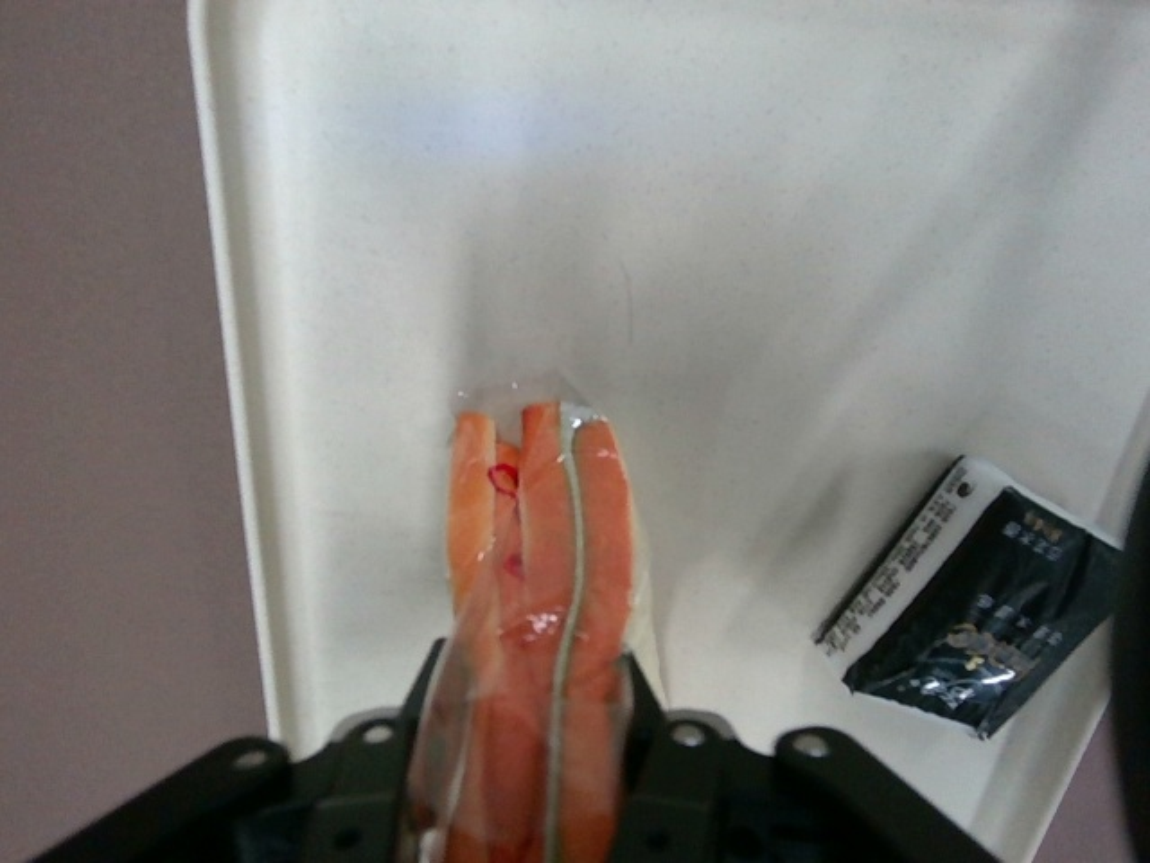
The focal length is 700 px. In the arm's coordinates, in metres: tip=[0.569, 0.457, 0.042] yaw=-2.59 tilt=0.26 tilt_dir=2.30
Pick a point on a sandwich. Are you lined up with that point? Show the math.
Sandwich: pixel (539, 522)
Going straight down, the gripper lands at: (539, 670)
Offset right in the image ≈ 0.000 m
Offset up in the image ≈ 0.026 m
Image right, in the arm's axes = (cos(yaw), sin(yaw)) = (cos(-2.59), sin(-2.59)) = (-0.852, -0.524)
Image up, in the arm's axes = (-sin(yaw), cos(yaw)) = (0.524, -0.852)
Move = offset right × image right + offset up × image up = 0.000 × (-0.852, -0.524) + 0.026 × (0.524, -0.852) = (0.014, -0.022) m
Goal = tip + move = (0.569, 0.457) + (0.014, -0.022) = (0.583, 0.435) m
Distance to move = √(0.014² + (-0.022)²) = 0.026 m
Lined up (within 0.02 m)? 0.026 ≥ 0.02, so no
